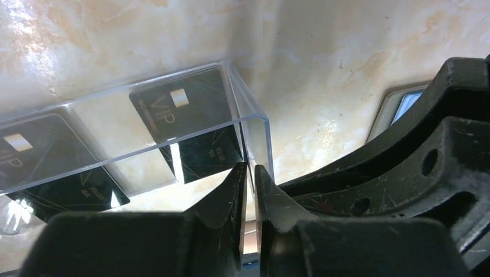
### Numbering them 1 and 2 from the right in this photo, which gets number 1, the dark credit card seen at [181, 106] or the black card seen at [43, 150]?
the dark credit card

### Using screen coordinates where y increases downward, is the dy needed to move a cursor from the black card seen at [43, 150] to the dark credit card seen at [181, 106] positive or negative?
negative

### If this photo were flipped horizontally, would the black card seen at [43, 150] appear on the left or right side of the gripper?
right

